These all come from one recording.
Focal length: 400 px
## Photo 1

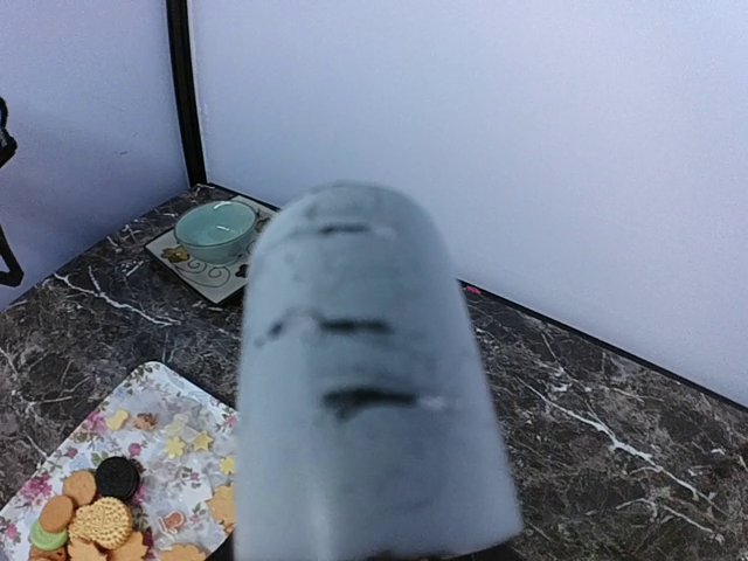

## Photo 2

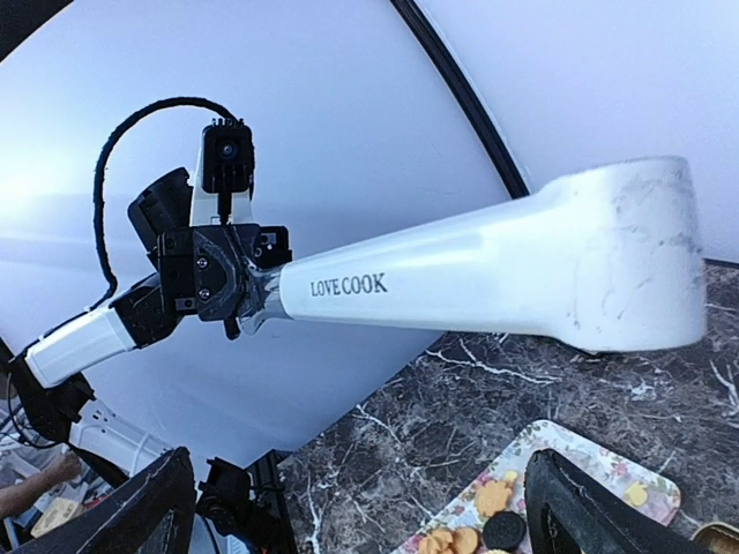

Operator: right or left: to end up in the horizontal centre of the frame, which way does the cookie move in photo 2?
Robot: Left
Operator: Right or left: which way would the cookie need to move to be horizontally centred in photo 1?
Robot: Right
